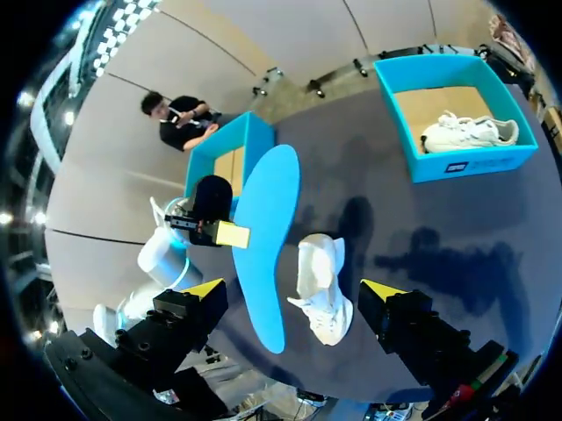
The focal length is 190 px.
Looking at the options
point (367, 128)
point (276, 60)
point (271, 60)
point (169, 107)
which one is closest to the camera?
point (367, 128)

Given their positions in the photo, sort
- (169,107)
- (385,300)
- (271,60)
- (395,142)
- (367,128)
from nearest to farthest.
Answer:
(385,300) → (395,142) → (367,128) → (169,107) → (271,60)

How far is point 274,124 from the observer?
0.644 m

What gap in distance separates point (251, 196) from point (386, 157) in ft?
1.246

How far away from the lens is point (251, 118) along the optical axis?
1.715 ft

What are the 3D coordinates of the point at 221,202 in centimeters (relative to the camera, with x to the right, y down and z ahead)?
(-11.5, -2.2, 28.1)

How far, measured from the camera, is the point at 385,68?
32.4 centimetres

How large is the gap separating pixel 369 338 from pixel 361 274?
0.580 ft

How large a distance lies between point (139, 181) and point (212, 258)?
1.315m

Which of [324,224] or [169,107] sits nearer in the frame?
[324,224]

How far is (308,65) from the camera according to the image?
128.5 cm

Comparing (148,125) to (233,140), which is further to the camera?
(148,125)

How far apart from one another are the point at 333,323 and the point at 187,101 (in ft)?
5.911

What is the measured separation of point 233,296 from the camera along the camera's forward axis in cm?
63.5

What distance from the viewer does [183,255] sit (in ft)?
1.100

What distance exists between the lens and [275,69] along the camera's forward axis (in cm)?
182.2

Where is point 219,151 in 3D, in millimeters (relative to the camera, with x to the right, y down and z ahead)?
(-330, -286, 739)

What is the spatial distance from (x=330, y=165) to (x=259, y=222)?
0.373 m

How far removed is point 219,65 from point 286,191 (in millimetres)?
2245

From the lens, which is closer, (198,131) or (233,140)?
(233,140)

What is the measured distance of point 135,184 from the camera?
122.2cm

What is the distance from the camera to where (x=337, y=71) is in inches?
56.60

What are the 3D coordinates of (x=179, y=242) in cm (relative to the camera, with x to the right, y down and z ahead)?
(-23.7, 5.6, 33.0)
